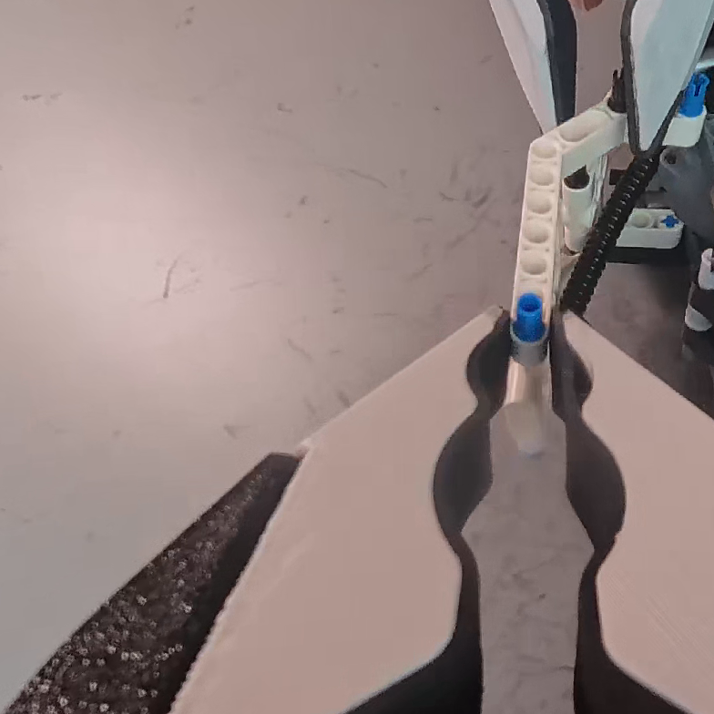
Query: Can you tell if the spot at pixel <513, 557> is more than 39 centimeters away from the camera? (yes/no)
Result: No.
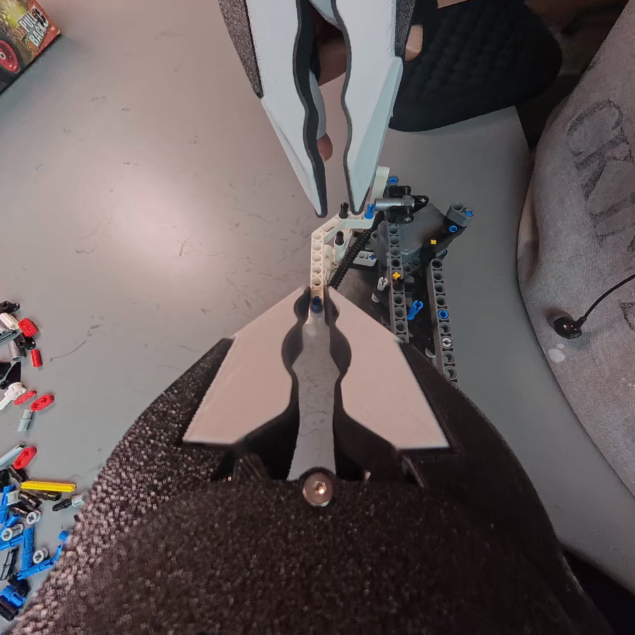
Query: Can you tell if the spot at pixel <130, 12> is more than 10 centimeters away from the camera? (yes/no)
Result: Yes.
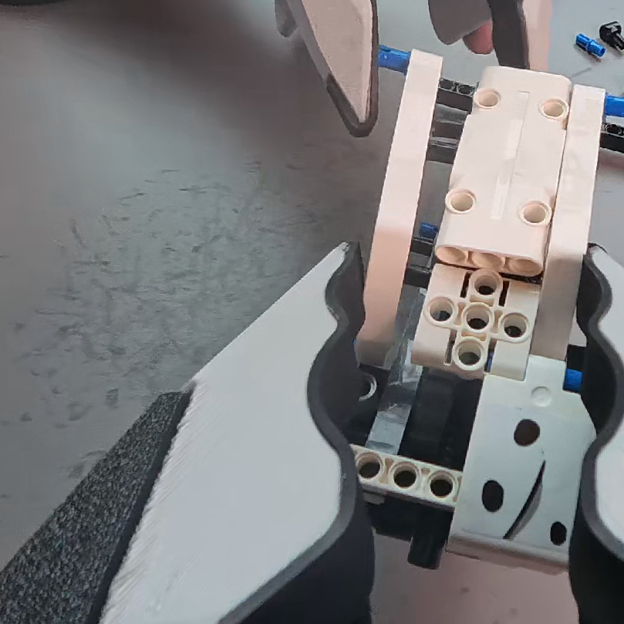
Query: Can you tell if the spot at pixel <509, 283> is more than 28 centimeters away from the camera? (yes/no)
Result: No.
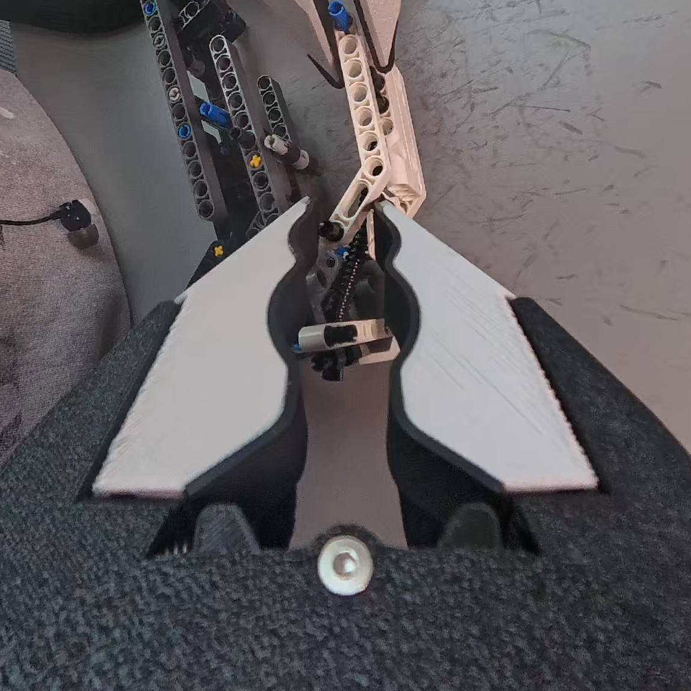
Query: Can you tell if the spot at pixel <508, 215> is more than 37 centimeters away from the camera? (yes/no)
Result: No.
